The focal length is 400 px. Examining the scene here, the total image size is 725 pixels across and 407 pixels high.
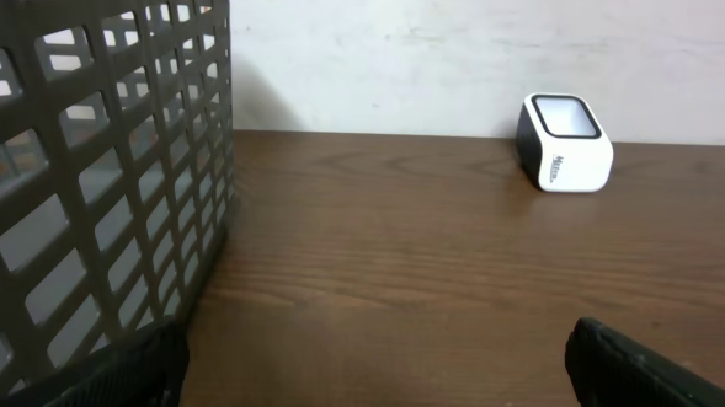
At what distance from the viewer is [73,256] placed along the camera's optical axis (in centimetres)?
15.3

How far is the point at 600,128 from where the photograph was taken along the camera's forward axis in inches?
18.83

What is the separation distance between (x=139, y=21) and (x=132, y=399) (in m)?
0.159

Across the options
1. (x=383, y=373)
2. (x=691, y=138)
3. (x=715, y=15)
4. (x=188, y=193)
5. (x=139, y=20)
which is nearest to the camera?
(x=139, y=20)

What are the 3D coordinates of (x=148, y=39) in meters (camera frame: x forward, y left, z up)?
(0.183, 0.097, 0.075)

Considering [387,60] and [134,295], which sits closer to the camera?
[134,295]

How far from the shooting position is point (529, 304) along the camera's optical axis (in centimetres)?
33.2

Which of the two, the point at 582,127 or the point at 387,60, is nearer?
the point at 582,127

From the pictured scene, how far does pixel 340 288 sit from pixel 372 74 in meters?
0.342

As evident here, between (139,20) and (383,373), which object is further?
(383,373)

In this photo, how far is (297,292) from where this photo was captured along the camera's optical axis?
1.109 feet

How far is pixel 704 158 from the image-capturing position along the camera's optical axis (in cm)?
58.9

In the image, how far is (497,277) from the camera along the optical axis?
1.180 feet

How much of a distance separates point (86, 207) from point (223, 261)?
22.8 centimetres

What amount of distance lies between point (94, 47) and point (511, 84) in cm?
54.5

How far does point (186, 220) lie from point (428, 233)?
23.9cm

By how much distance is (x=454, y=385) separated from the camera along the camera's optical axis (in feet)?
0.885

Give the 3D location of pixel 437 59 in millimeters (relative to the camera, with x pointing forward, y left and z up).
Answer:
(556, -106, 203)

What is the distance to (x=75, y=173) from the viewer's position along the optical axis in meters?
0.139

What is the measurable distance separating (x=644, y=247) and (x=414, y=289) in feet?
0.833

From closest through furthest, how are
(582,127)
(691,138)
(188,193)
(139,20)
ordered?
(139,20) < (188,193) < (582,127) < (691,138)

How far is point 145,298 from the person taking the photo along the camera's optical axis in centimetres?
20.8

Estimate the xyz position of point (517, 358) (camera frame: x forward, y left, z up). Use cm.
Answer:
(28.8, -11.3, -11.3)
